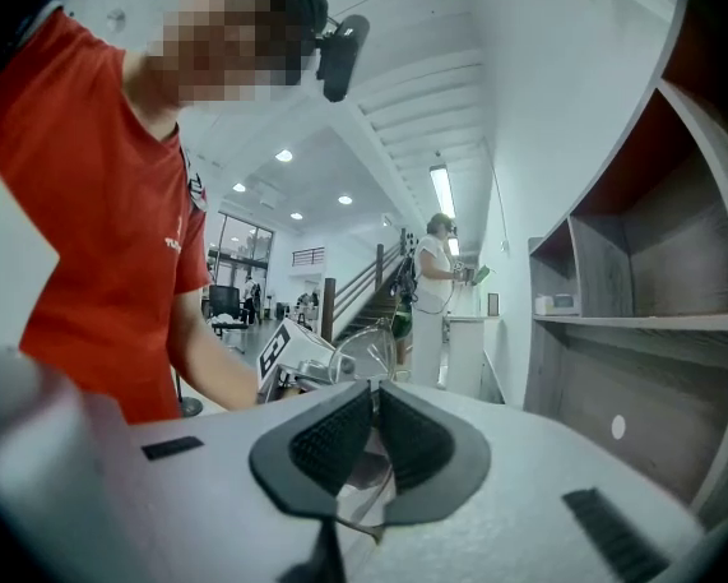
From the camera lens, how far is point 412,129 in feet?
5.351

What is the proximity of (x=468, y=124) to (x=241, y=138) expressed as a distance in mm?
2482

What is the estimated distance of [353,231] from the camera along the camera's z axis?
3927 mm

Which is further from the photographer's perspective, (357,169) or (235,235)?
(235,235)

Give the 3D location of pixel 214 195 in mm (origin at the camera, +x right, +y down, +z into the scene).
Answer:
(-2381, -1494, 2452)

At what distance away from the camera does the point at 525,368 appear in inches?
34.72

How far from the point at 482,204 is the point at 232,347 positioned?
4.446 m

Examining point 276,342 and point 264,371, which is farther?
point 276,342

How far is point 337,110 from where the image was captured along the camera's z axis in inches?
50.82

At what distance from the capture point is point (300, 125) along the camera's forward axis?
1.459 metres

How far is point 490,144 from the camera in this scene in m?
1.366

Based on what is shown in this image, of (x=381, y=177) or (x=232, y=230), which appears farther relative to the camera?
(x=232, y=230)

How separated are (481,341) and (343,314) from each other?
273.6 centimetres

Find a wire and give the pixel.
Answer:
(371, 501)

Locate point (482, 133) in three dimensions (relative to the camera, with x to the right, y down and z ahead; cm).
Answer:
(123.1, -167.2, 146.5)

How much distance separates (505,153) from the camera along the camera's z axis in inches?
39.62

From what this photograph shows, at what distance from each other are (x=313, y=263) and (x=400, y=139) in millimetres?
2701

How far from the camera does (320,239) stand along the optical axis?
3905 millimetres
